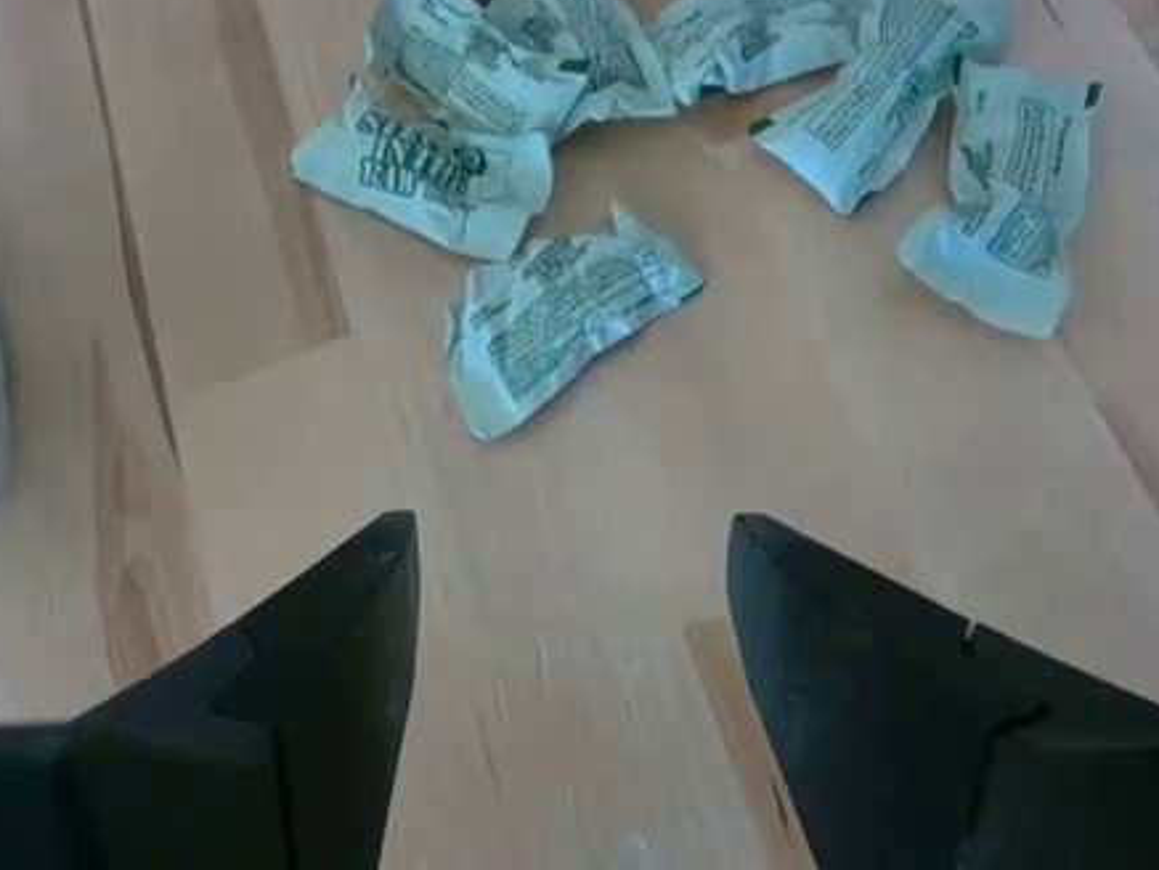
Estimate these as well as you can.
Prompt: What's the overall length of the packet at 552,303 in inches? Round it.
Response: 2

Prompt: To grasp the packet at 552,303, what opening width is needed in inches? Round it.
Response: 1

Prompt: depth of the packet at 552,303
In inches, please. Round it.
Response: 7

